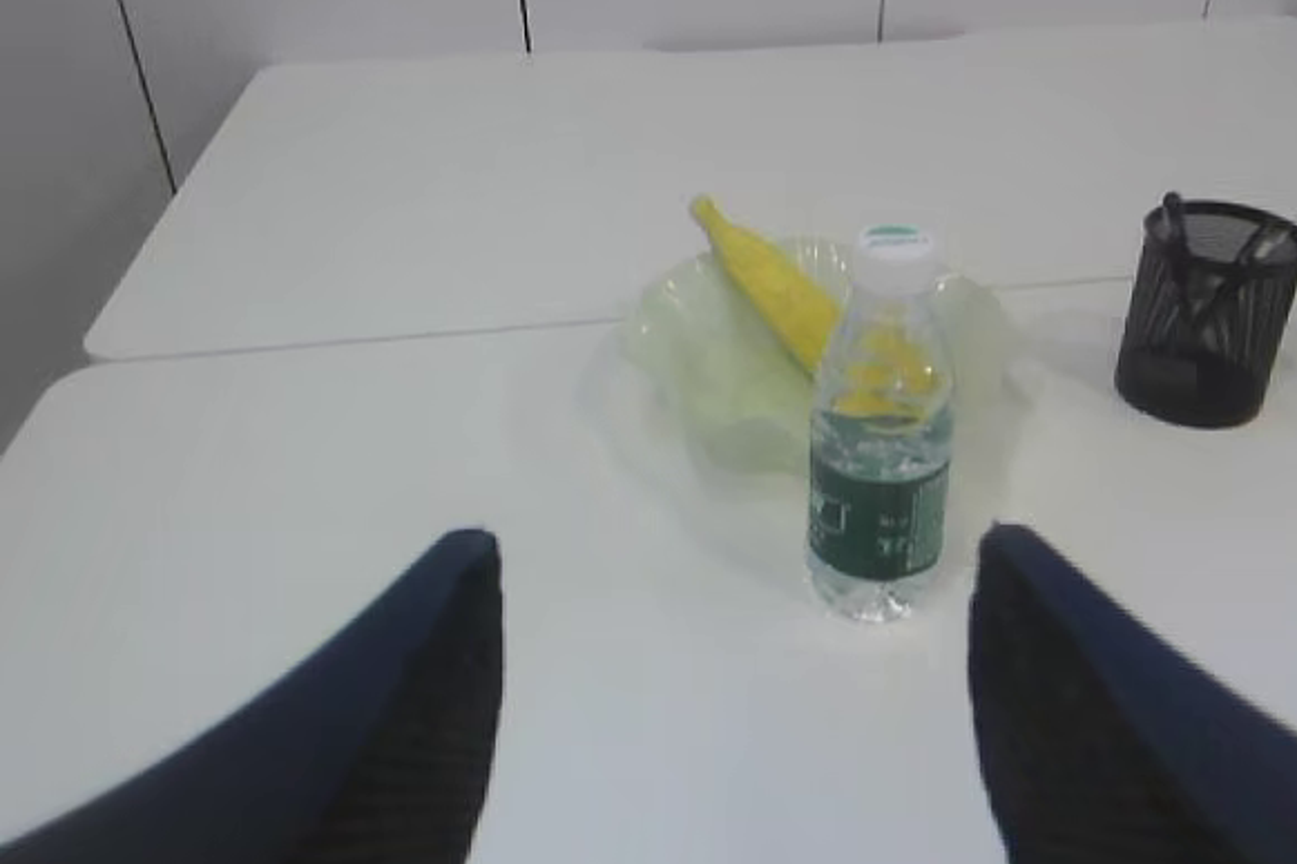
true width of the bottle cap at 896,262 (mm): 31
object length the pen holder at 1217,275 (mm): 121
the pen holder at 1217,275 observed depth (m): 0.554
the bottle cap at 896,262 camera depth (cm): 40.0
